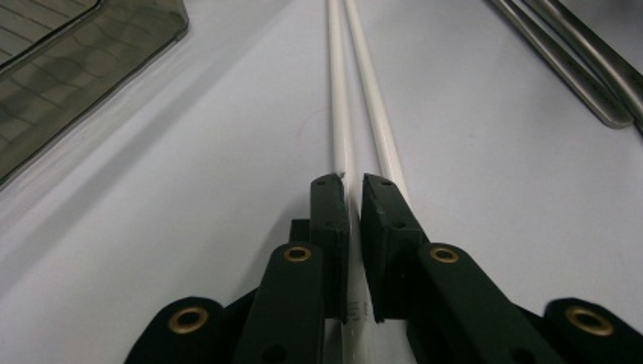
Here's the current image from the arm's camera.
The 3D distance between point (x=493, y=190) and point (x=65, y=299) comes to 14.7 cm.
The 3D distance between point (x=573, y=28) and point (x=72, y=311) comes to 24.0 cm.
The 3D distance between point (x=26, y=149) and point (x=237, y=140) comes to 7.1 cm.
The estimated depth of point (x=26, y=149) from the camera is 11.3 cm.
